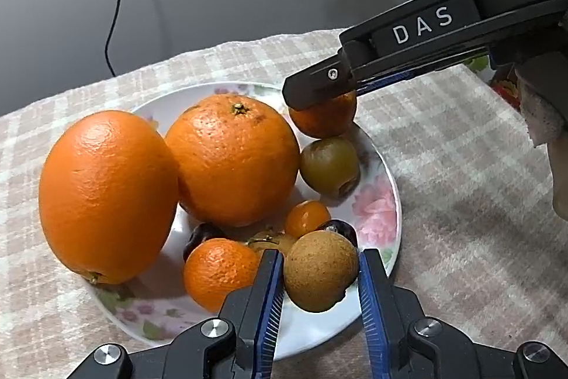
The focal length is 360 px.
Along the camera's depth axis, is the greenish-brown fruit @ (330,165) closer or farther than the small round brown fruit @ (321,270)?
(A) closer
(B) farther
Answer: B
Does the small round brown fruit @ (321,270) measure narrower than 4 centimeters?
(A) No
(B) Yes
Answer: B
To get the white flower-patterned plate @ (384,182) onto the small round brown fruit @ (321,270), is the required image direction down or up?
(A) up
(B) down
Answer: B
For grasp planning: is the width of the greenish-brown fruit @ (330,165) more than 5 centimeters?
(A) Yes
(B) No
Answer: B
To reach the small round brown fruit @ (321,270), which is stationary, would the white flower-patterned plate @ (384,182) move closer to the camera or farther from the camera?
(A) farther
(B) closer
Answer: B
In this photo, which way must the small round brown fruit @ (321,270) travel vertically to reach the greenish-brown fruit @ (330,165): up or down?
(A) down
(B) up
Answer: B
